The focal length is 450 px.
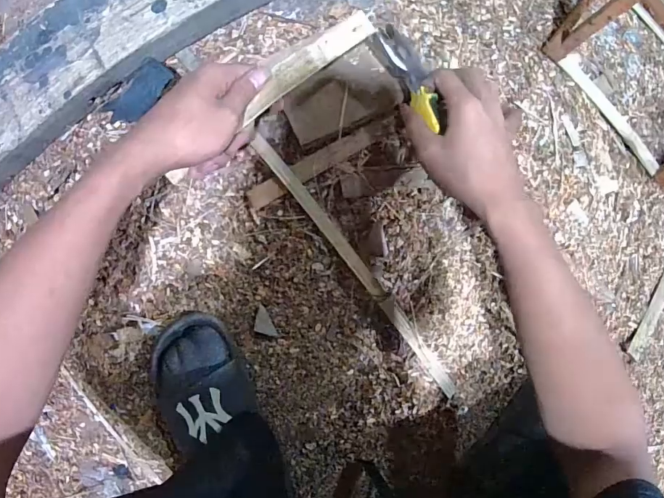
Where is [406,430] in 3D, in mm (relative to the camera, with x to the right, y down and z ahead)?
(90, 213, 495)

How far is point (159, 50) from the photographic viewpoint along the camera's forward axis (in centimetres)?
39.2

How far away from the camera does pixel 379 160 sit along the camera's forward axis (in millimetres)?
449

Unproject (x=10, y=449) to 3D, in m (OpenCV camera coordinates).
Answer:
(-0.193, 0.114, 0.195)

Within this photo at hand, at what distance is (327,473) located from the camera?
1.626 feet

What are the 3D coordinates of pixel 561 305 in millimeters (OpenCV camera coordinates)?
(176, 39, 307)

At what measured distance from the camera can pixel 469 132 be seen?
1.139 ft

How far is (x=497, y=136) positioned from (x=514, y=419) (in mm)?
366

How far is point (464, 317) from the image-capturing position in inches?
19.04

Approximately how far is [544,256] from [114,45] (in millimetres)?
419

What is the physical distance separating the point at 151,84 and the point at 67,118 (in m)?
0.100

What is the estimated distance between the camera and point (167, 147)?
295 millimetres

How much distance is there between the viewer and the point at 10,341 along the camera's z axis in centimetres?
19.9

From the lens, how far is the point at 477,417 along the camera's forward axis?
51.8cm

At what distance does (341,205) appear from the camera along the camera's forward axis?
0.456 metres
